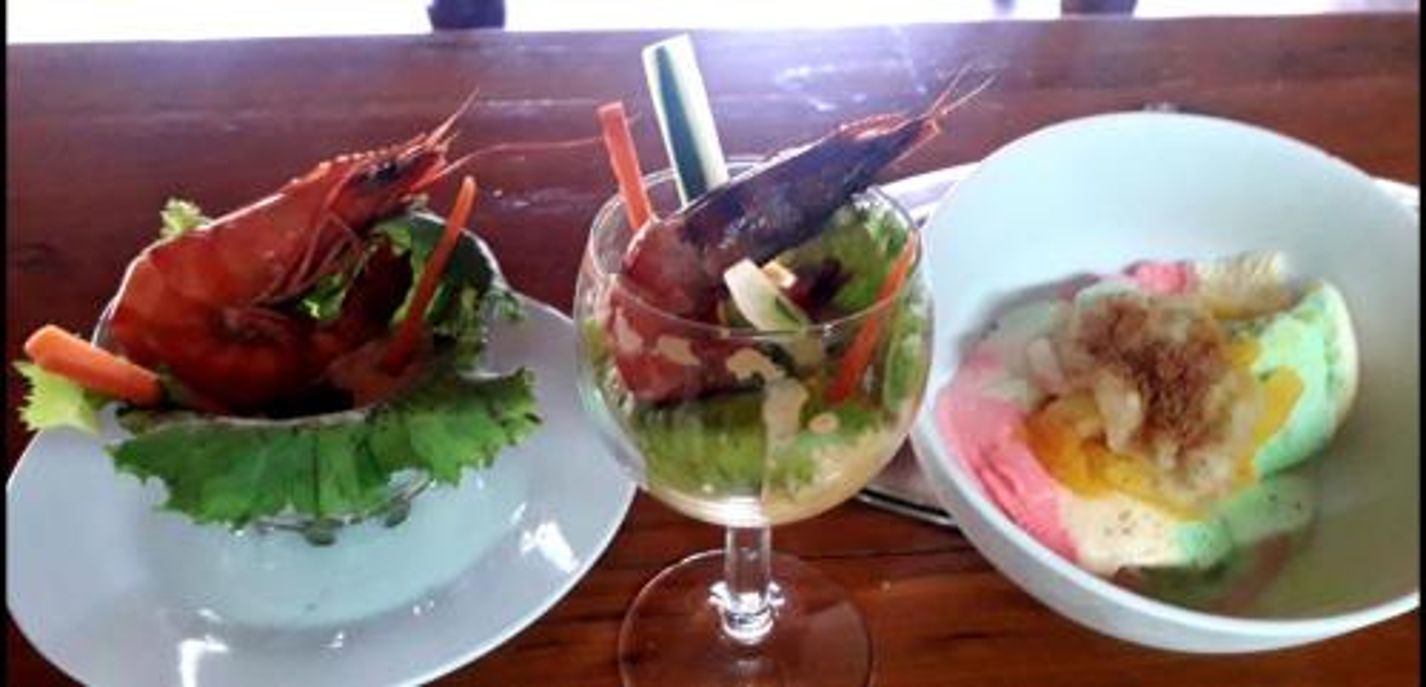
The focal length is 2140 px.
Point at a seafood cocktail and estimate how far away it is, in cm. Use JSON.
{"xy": [300, 352], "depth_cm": 56.0}
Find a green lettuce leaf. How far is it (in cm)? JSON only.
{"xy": [326, 451], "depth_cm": 51.5}
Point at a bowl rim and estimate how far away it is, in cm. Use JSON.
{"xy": [1048, 557], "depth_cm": 49.3}
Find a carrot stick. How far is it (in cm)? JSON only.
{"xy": [429, 280], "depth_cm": 55.5}
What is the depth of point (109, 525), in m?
0.55
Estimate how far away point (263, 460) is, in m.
0.51
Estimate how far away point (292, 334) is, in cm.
56.1
